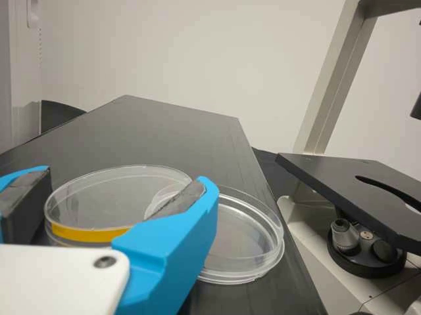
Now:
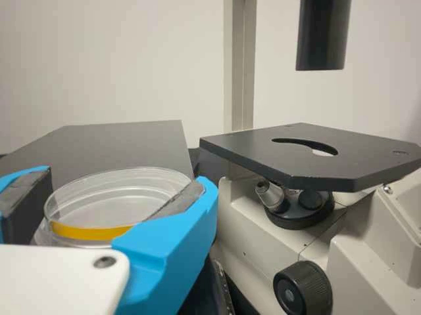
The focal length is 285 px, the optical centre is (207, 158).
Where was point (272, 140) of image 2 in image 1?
[356, 176]
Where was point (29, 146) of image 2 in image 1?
[98, 110]
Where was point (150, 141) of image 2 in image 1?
[216, 137]
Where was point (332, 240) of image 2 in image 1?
[412, 305]
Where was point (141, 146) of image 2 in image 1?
[208, 140]
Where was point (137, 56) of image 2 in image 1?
[203, 40]
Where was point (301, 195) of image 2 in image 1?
[376, 244]
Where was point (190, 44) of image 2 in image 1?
[259, 41]
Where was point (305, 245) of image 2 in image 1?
[370, 297]
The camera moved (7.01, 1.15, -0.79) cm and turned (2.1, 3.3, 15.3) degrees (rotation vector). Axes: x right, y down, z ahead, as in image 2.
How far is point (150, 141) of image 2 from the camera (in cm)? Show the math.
Match in image 1: (216, 137)
Lens distortion: small
With the camera's turn undone = (216, 137) rotated by (-2.1, -3.3, -15.3) degrees = (195, 148)
Parallax in x = 195 - 150 = 45 px
Pixels from centre = 195 - 207 = -12 px
Depth = (focal length * move right - pixels from centre * move ahead) / parallax = (285 * 7.01 - (-12) * (-0.79)) / 45 = (1997.85 - 9.48) / 45 = 1988.37 / 45 = 44.2 cm
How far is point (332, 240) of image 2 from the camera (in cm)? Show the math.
Match in image 1: (412, 305)
Lens distortion: small
With the camera's turn undone = (412, 305) rotated by (-2.1, -3.3, -15.3) degrees = (423, 256)
Parallax in x = 423 - 332 = 91 px
Pixels from centre = 423 - 207 = 216 px
Depth = (focal length * move right - pixels from centre * move ahead) / parallax = (285 * 7.01 - 216 * (-0.79)) / 91 = (1997.85 - (-170.64)) / 91 = 2168.49 / 91 = 23.8 cm
